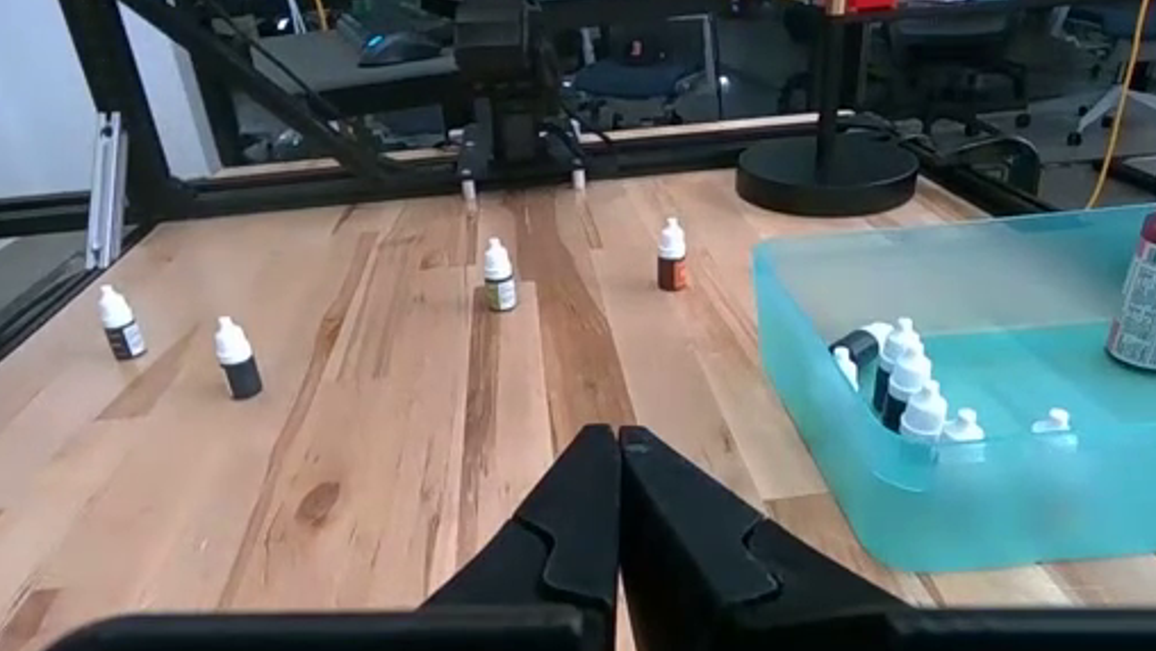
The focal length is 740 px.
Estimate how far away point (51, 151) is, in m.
2.42
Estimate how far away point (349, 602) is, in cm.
28.7
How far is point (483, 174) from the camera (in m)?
0.72
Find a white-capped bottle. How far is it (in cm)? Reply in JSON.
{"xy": [117, 315], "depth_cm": 46.9}
